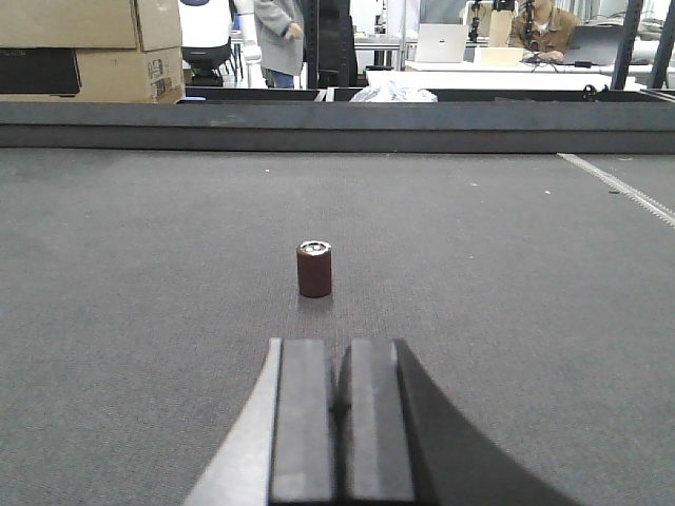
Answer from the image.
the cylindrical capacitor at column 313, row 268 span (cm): 4.8
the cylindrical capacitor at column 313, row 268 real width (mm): 28
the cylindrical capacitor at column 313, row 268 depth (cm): 43.0
